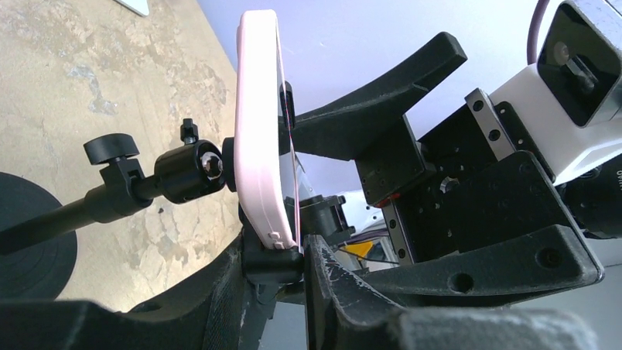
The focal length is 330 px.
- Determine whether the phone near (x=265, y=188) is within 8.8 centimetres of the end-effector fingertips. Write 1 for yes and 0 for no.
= 1
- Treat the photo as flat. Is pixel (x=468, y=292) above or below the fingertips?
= below
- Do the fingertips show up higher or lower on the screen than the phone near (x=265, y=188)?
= lower
